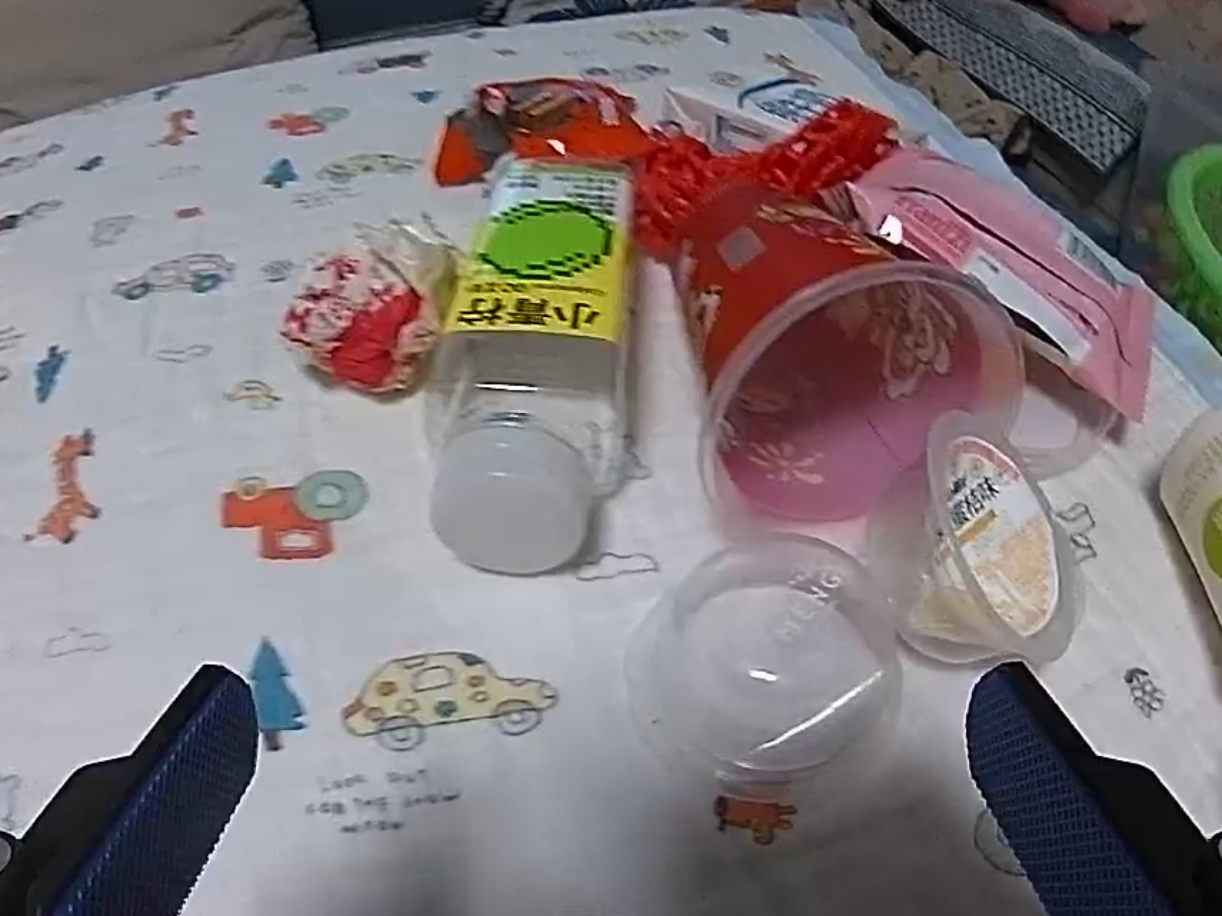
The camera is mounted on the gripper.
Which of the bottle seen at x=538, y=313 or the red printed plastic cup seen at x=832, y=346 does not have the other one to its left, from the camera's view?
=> The bottle.
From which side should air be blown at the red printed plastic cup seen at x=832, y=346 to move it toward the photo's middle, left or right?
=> Right.
